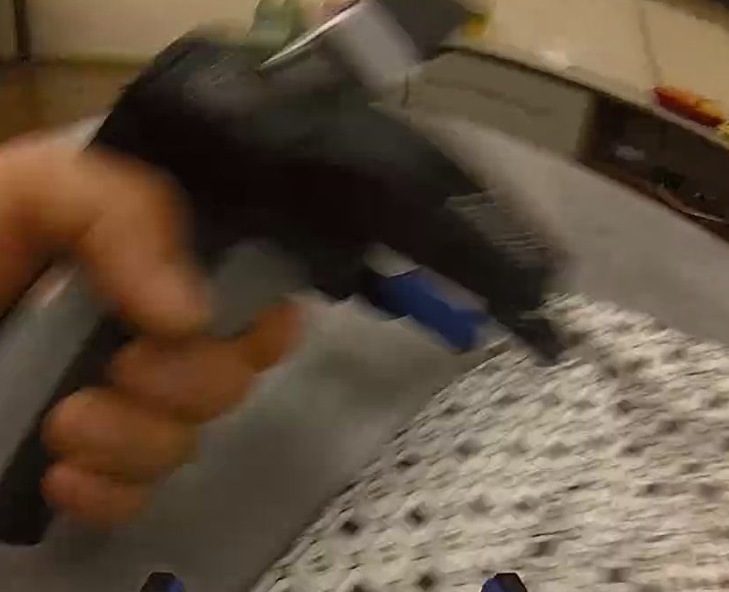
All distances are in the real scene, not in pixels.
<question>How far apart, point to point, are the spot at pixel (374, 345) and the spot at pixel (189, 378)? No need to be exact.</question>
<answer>185 mm</answer>
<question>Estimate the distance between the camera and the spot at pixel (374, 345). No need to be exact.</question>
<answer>303 mm</answer>
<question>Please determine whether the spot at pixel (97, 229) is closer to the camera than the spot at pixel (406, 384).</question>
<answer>yes</answer>
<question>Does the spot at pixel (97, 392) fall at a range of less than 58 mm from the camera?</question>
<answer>no</answer>
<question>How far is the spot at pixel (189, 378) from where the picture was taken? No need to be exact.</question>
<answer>124 mm</answer>
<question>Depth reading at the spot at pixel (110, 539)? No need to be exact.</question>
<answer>182 mm</answer>
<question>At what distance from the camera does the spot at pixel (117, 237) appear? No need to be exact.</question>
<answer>106 mm</answer>
